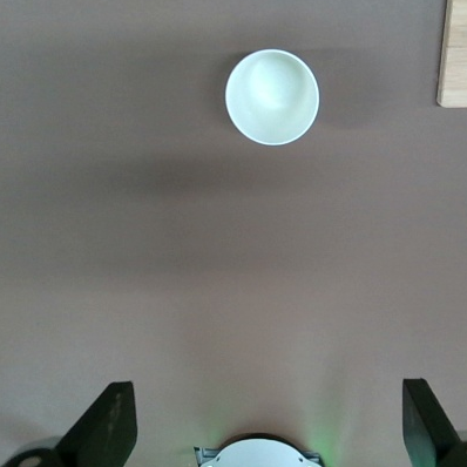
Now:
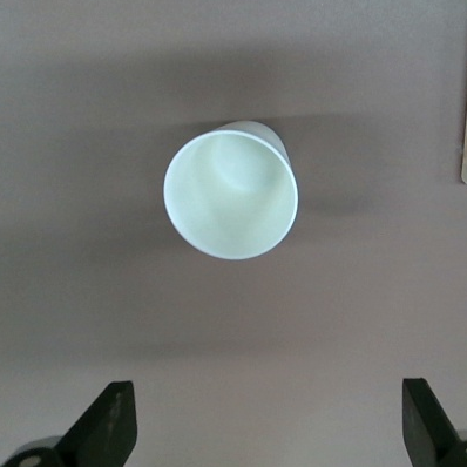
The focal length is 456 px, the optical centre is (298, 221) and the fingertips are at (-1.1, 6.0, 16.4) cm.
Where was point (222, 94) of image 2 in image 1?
[262, 29]
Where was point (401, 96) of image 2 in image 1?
[394, 35]
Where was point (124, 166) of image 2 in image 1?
[187, 83]
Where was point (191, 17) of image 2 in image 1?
out of view
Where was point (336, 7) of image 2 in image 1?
out of view
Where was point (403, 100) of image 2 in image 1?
[395, 38]
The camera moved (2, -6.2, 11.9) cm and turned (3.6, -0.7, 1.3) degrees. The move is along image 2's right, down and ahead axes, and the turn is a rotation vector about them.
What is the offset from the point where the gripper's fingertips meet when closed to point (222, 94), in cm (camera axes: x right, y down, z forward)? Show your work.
In image 1: (262, 29)
Lens distortion: small
With the camera's turn undone = (262, 29) rotated by (-3.6, 0.7, -1.3) degrees = (264, 63)
Shift in x = 264 - 222 = 42 px
Pixels from centre = 264 - 298 = -34 px
Depth = (focal length × move right - pixels from centre × move ahead) / shift = (456 × 2 - (-34) × 11.9) / 42 = (912 - (-404.6)) / 42 = 1316.6 / 42 = 31.3 cm
Right of the camera = (x - centre x) × depth / focal length = (222 - 298) × 31.3 / 456 = -5.2 cm
Down from the camera = (y - centre y) × depth / focal length = (94 - 221) × 31.3 / 456 = -8.7 cm
Offset = (right, down, depth) - fingertips = (-5.2, -8.7, 31.3) - (-1.1, 6.0, 16.4) = (-4.1, -14.7, 14.9) cm
Between the fingers? no
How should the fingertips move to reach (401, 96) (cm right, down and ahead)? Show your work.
In image 1: (394, 35)
Lens distortion: small
With the camera's turn undone = (394, 35) rotated by (-3.6, 0.7, -1.3) degrees = (394, 65)
Shift in y = 65 - 96 = -31 px
Pixels from centre = 65 - 221 = -156 px
Depth = (focal length × move down - pixels from centre × move ahead) / shift = (456 × (-6.2) - (-156) × 11.9) / (-31) = (-2827.2 - (-1856.4)) / (-31) = -970.8 / (-31) = 31.3 cm
Right of the camera = (x - centre x) × depth / focal length = (401 - 298) × 31.3 / 456 = 7.1 cm
Down from the camera = (y - centre y) × depth / focal length = (96 - 221) × 31.3 / 456 = -8.6 cm
Offset = (right, down, depth) - fingertips = (7.1, -8.6, 31.3) - (-1.1, 6.0, 16.4) = (8.2, -14.6, 14.9) cm
Between the fingers? no
